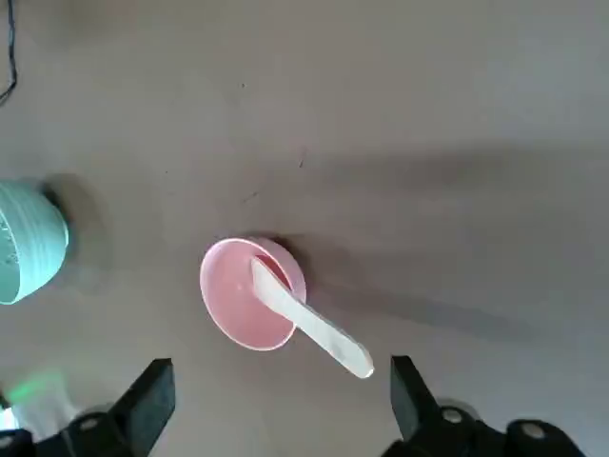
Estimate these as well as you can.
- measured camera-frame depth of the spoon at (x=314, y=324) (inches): 12.0
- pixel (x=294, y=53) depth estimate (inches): 13.3
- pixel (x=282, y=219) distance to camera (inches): 15.4
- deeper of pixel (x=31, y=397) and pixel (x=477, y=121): pixel (x=31, y=397)
